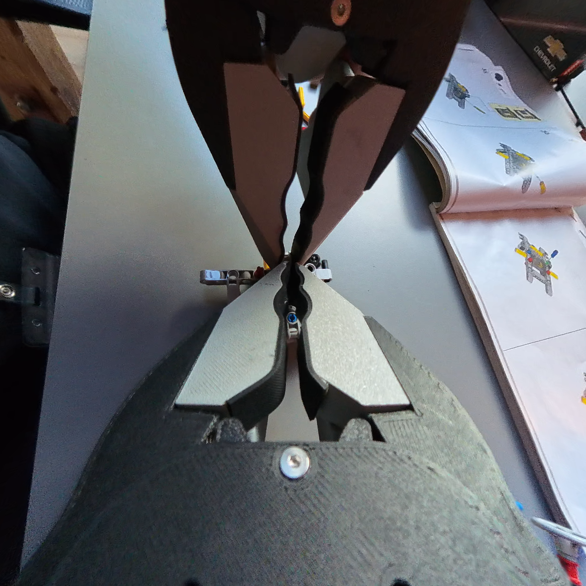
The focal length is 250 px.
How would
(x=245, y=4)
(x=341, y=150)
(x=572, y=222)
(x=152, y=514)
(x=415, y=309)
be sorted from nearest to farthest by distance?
(x=152, y=514)
(x=245, y=4)
(x=341, y=150)
(x=415, y=309)
(x=572, y=222)

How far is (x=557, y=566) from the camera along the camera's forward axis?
41mm

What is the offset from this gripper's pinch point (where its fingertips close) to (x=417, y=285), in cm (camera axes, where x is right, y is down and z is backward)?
(10.3, 0.8, -5.0)

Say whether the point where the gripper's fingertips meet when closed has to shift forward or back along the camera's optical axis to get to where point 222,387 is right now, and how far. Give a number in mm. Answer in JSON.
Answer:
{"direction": "back", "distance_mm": 84}

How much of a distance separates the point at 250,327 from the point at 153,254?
0.366 ft

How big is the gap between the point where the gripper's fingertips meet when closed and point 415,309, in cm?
11.0

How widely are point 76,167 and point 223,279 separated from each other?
0.429 feet

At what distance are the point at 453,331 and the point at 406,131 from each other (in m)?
0.160

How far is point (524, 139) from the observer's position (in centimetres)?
26.1

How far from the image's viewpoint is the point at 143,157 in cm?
18.1

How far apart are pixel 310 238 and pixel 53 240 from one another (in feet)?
0.699

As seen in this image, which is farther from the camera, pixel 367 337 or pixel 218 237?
pixel 218 237

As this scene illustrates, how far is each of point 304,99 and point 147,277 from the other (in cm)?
21.7

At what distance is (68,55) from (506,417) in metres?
1.620

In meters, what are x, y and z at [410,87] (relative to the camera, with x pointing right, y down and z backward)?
(0.042, -0.074, -0.089)

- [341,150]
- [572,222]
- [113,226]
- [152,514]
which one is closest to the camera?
[152,514]

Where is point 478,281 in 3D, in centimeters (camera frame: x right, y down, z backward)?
(15.8, -1.0, -21.0)

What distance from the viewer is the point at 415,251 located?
8.39 inches

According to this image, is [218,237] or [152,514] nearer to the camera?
[152,514]

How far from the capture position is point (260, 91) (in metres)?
0.080

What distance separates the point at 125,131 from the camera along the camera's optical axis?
0.184m

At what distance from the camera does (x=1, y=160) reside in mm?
184

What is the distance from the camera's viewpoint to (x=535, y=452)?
17.7 centimetres

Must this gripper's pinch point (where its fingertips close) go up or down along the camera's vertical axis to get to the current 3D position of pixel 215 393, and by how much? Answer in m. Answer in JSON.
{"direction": "down", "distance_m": 0.041}

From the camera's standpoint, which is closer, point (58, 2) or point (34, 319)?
point (34, 319)

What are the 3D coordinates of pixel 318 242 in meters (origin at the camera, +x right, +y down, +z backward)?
(0.014, -0.028, -0.136)

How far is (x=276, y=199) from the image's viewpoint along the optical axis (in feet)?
0.362
